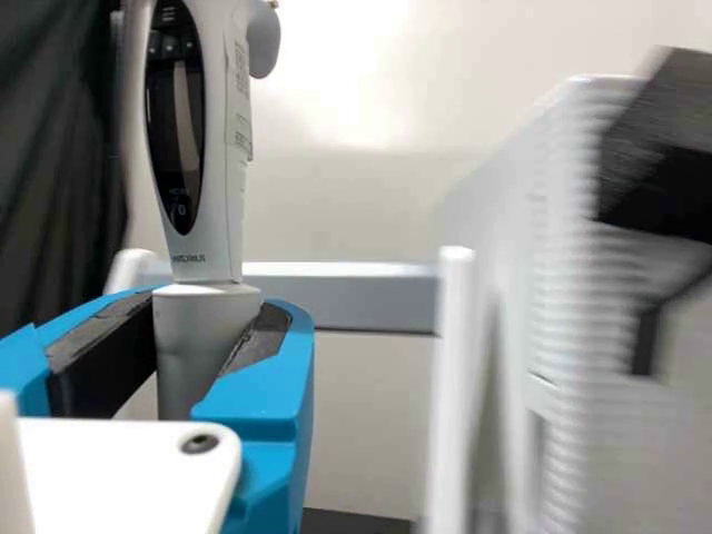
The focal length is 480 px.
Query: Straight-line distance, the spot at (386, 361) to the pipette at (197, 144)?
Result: I'd say 91.3cm.
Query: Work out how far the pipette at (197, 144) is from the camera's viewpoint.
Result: Approximately 11.1cm.
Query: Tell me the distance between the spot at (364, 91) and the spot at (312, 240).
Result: approx 34.9cm
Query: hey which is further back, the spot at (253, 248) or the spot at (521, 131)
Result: That's the spot at (253, 248).
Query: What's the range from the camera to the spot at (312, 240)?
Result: I'd say 108.8cm.
